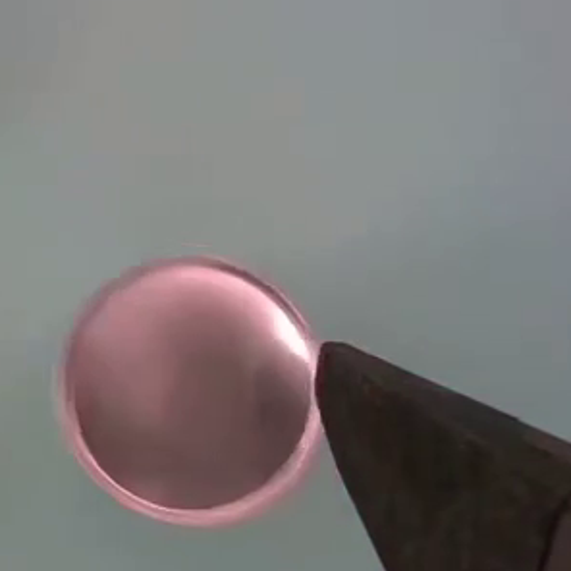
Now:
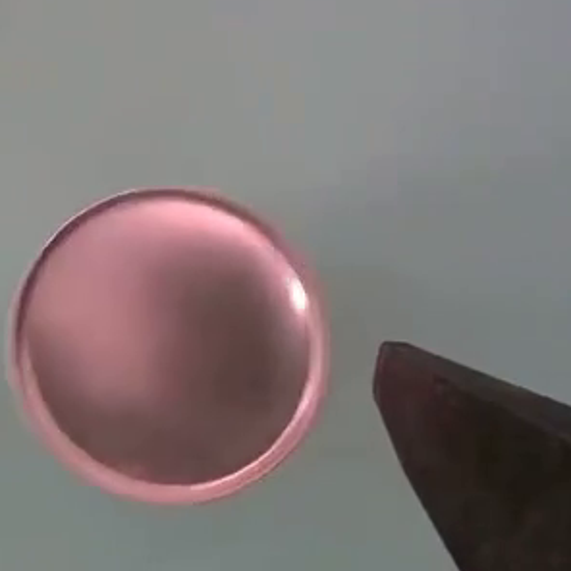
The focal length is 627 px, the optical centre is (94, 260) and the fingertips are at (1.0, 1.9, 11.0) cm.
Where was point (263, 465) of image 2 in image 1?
[264, 494]
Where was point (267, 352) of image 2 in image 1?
[274, 400]
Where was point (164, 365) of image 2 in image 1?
[187, 409]
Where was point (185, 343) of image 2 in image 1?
[206, 390]
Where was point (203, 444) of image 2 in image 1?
[214, 478]
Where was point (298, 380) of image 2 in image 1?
[298, 424]
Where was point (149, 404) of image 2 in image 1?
[171, 441]
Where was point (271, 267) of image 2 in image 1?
[282, 330]
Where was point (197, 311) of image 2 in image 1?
[218, 365]
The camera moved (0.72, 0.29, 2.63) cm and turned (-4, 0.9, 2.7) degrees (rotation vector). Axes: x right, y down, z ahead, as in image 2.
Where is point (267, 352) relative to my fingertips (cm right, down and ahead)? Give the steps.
Match in image 1: (274, 400)
Lens distortion: small
Corrected for the turn = (274, 400) rotated by (4, -0.9, -2.7) degrees = (266, 346)
Disparity in y = 346 - 352 = -6 px, too small to triangulate
Estimated depth ~ 12.4 cm
Right of the camera = (x - centre x) * depth / focal length = (267 - 94) * 12.4 / 627 = 3.4 cm
Down from the camera = (y - centre y) * depth / focal length = (352 - 260) * 12.4 / 627 = 1.8 cm
Offset = (right, down, depth) - fingertips = (3.4, 1.8, 12.4) - (1.0, 1.9, 11.0) = (2.4, -0.1, 1.4) cm
If I closed now, would that point be between the fingertips? maybe
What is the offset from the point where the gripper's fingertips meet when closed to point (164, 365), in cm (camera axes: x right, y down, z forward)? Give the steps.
Match in image 1: (187, 409)
Lens distortion: small
Corrected for the turn = (187, 409) rotated by (4, -0.9, -2.7) degrees = (182, 359)
Disparity in x = 182 - 164 = 18 px
Pixels from centre = 182 - 94 = 88 px
Depth = (focal length * move right - pixels from centre * move ahead) / disparity = (627 * 0.72 - 88 * 2.63) / 18 = (451.44 - 231.44) / 18 = 220 / 18 = 12.2 cm
Right of the camera = (x - centre x) * depth / focal length = (164 - 94) * 12.2 / 627 = 1.4 cm
Down from the camera = (y - centre y) * depth / focal length = (365 - 260) * 12.2 / 627 = 2.0 cm
Offset = (right, down, depth) - fingertips = (1.4, 2.0, 12.2) - (1.0, 1.9, 11.0) = (0.4, 0.1, 1.2) cm
If I closed now, would that point be between the fingertips? maybe
